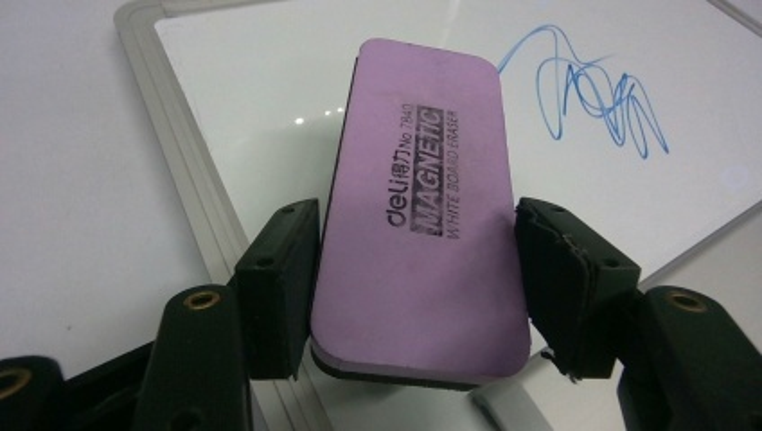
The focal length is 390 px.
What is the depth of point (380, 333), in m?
0.080
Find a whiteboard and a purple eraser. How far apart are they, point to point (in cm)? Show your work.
Whiteboard: at (628, 67), depth ~ 26.0 cm
Purple eraser: at (421, 320), depth ~ 8.3 cm
Offset across the image ~ 19.9 cm
Depth offset = 26.0 - 8.3 = 17.7 cm
Total distance = sqrt(offset across the image**2 + depth offset**2) = sqrt(19.9**2 + 17.7**2) = 26.6 cm
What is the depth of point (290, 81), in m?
0.201
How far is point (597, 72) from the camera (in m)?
0.250
